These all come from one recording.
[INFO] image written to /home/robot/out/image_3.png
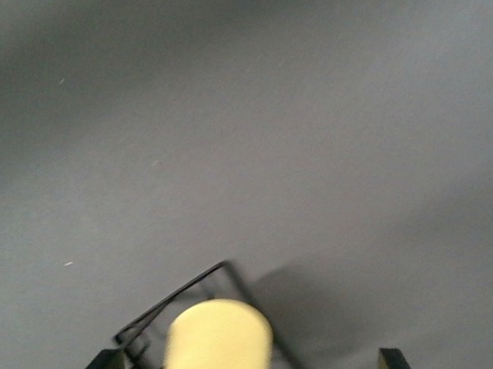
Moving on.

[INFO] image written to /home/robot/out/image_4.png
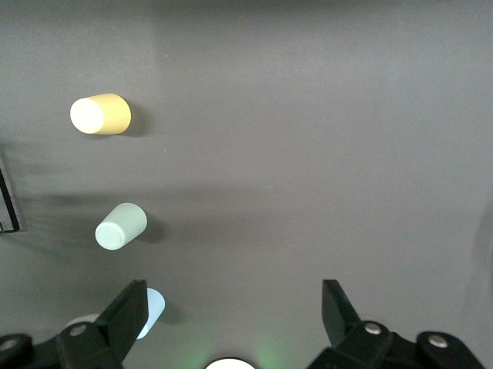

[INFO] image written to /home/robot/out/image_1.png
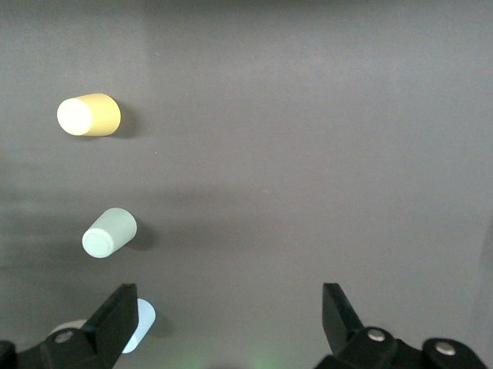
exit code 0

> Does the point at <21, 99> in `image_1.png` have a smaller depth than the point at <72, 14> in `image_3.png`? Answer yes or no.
No
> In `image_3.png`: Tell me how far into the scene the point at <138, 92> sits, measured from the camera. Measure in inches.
~15 inches
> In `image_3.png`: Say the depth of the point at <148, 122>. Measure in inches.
~15 inches
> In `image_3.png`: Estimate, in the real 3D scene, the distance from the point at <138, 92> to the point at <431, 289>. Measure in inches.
~12 inches
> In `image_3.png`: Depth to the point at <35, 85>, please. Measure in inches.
~16 inches
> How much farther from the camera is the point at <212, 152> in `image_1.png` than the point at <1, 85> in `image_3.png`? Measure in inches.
7 inches
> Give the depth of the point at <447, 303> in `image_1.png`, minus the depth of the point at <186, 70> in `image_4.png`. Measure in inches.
4 inches
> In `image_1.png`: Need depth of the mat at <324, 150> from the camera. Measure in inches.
~22 inches
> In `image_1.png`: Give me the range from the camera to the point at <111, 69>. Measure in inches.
~21 inches
